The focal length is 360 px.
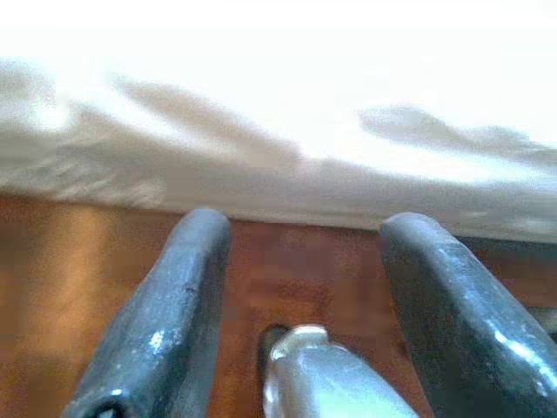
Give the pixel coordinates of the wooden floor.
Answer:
(52, 286)

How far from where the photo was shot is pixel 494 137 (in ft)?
0.73

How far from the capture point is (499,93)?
0.21 metres

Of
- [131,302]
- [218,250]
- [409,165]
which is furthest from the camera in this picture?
[409,165]

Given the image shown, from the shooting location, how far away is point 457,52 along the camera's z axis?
21.2cm

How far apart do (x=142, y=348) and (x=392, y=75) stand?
20.7cm

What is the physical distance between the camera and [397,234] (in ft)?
0.30

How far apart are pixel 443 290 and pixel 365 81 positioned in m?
0.17

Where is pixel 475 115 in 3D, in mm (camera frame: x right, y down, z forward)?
(122, -60, 216)

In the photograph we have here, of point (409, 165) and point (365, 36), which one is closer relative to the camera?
point (365, 36)

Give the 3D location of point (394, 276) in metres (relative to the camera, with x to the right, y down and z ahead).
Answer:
(0.031, 0.018, 0.095)

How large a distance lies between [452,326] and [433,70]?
19.2cm

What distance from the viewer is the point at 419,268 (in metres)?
0.08

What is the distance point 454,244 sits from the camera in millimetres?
76

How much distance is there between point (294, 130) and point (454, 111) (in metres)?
0.10

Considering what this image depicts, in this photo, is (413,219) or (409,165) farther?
(409,165)

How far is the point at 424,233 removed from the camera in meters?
0.08

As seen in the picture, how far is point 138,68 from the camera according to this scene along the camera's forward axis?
193 mm
